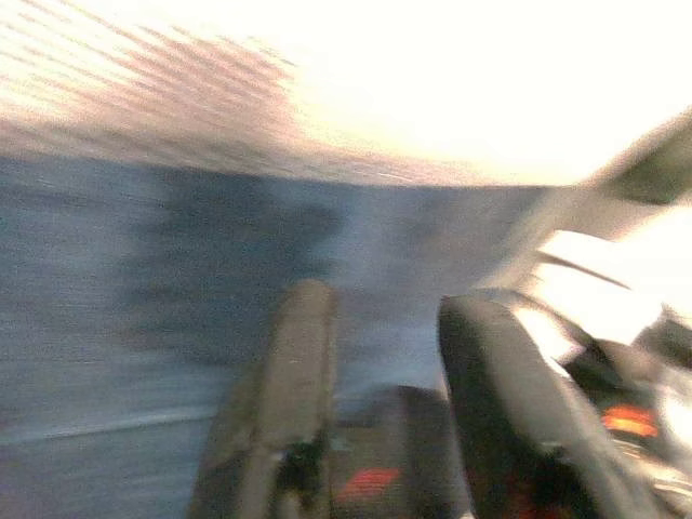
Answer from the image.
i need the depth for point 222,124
6.4 in
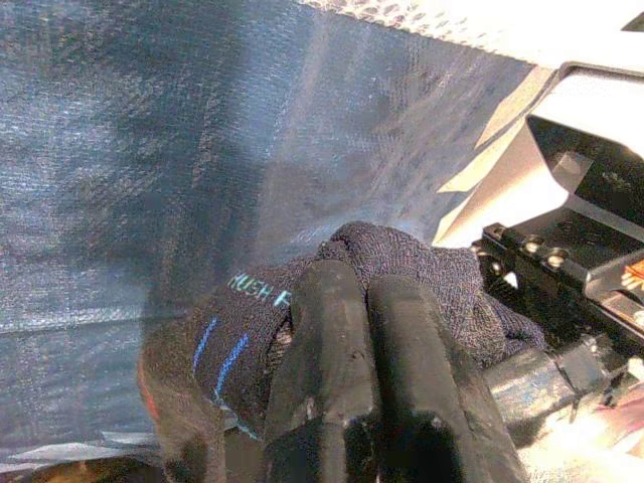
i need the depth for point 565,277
5.1 in
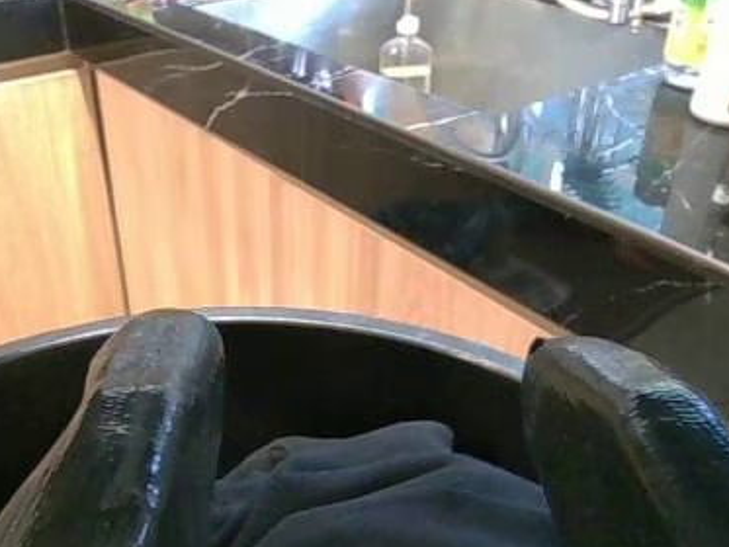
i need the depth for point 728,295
18.9 in
